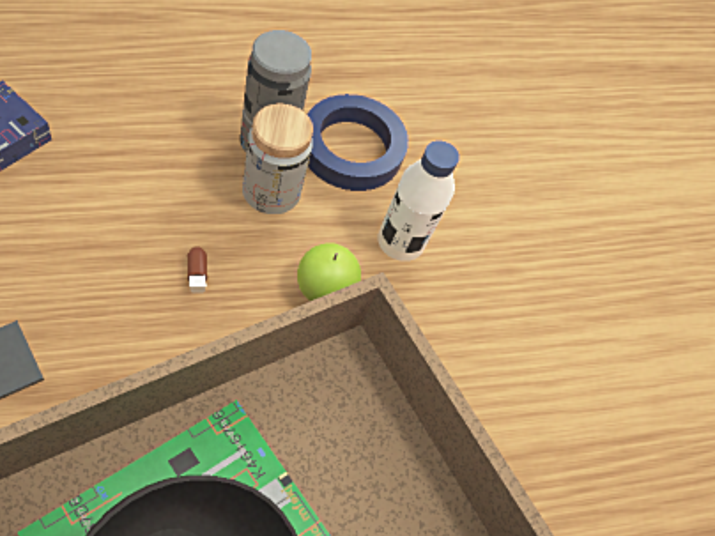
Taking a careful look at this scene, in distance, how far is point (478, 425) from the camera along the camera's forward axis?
596 millimetres

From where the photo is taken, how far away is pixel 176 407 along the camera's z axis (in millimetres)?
624

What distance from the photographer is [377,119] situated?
0.82 m

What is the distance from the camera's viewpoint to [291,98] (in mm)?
703

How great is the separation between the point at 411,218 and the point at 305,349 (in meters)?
0.15

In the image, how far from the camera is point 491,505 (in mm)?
606

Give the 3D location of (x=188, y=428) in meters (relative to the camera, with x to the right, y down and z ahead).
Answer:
(-0.140, 0.134, 0.603)

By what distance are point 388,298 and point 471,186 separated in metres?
0.24

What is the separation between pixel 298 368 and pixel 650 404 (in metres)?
0.34

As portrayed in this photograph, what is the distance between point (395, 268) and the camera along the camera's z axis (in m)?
0.75

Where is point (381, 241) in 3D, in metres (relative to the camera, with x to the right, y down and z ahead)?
(0.023, -0.026, 0.752)

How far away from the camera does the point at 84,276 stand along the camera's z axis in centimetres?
67.2

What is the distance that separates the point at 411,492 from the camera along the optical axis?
630 millimetres
